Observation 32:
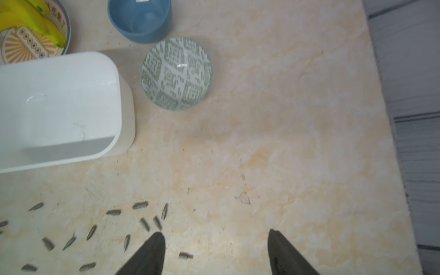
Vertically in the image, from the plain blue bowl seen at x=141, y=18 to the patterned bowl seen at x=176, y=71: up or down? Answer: Down.
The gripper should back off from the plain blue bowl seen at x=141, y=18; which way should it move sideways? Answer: Right.
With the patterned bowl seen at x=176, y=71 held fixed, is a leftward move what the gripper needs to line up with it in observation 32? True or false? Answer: True.
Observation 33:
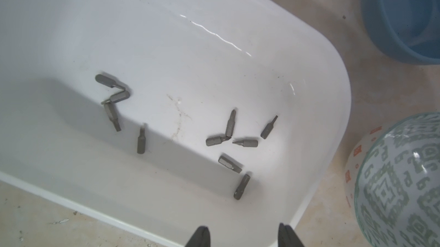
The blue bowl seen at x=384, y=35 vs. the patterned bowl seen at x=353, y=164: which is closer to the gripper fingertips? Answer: The patterned bowl.
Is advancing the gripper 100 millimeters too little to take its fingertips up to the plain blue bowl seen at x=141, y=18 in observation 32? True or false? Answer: True.
